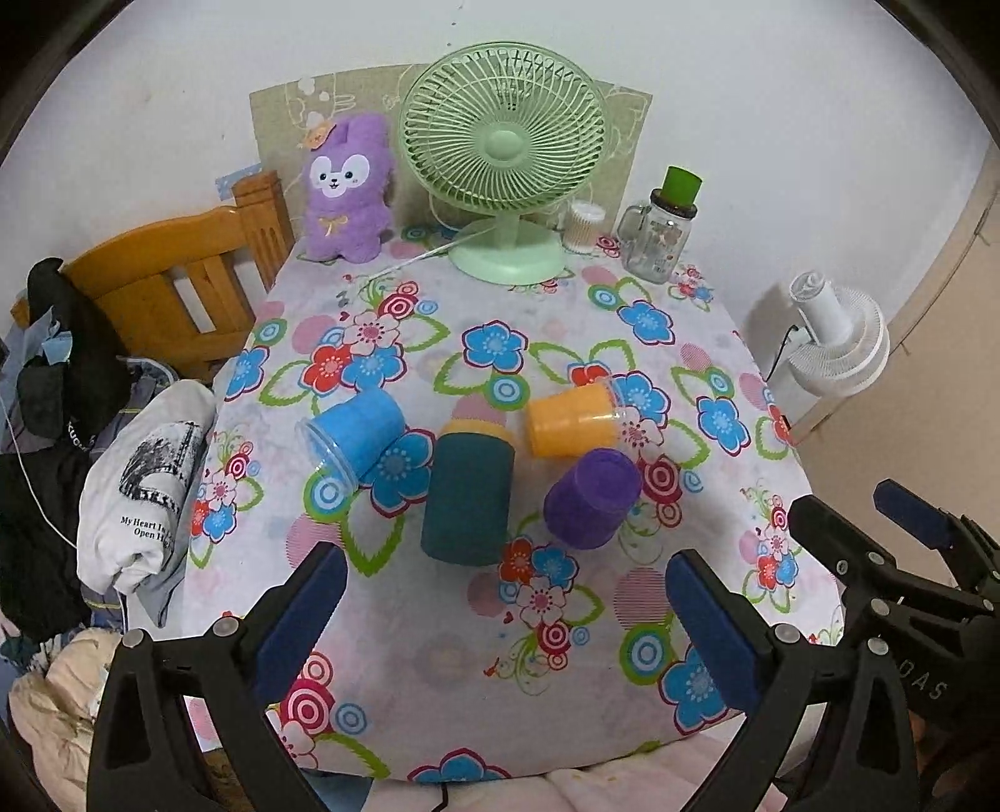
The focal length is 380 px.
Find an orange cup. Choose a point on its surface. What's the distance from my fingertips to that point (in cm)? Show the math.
Where the fingertips would meet: pixel (502, 534), depth ≈ 13.1 cm
Orange cup: pixel (572, 418), depth ≈ 32.7 cm
Forward = object depth - fingertip depth = 32.7 - 13.1 = 19.6 cm
Right of the fingertips ≈ 6.0 cm
Down from the fingertips ≈ -4.8 cm
Distance = √(forward² + right² + down²) = √(19.6² + 6.0² + (-4.8)²) = 21.1 cm
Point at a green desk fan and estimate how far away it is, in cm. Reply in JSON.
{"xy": [503, 163], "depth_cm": 31.5}
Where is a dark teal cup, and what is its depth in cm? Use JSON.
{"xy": [465, 500], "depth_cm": 28.6}
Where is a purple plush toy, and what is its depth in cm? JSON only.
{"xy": [347, 187], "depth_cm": 41.5}
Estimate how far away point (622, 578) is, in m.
0.32
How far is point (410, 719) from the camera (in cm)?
23.6
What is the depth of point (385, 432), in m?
0.32
